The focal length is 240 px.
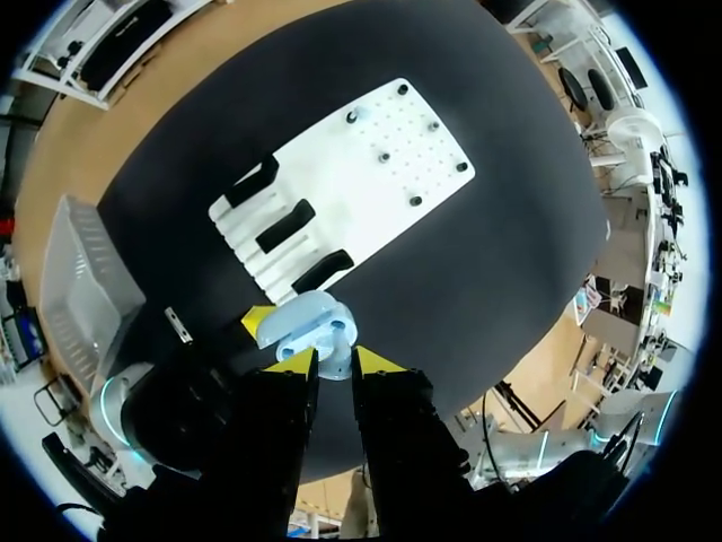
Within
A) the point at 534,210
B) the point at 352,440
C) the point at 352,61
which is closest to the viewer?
the point at 352,61

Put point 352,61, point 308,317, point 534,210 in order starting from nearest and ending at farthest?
point 308,317
point 352,61
point 534,210

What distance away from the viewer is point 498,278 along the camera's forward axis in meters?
0.290

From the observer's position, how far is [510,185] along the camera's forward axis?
0.887 ft

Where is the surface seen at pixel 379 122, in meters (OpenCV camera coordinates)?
(0.040, -0.165, 0.243)

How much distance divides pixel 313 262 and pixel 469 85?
13.49 inches

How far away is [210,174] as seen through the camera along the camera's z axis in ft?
0.792

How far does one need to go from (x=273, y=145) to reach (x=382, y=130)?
0.419 ft

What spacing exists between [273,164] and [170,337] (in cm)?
27.8

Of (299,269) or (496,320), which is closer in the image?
(299,269)

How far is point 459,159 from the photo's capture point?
25.6 centimetres

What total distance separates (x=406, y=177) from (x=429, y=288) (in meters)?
0.136

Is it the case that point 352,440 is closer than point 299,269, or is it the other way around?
point 299,269

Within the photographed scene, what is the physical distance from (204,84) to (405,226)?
0.340 meters

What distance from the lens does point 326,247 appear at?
0.260 metres

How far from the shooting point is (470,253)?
28.0 centimetres

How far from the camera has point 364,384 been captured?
80mm

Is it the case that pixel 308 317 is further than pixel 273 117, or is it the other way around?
pixel 273 117

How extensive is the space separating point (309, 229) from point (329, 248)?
0.030 meters

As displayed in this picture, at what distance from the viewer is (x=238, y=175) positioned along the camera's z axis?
245 millimetres

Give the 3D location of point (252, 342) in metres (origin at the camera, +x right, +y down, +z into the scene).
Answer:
(-0.119, 0.100, 0.276)

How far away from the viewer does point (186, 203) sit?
0.244 m

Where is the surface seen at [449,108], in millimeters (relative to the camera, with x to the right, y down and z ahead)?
(139, -207, 248)
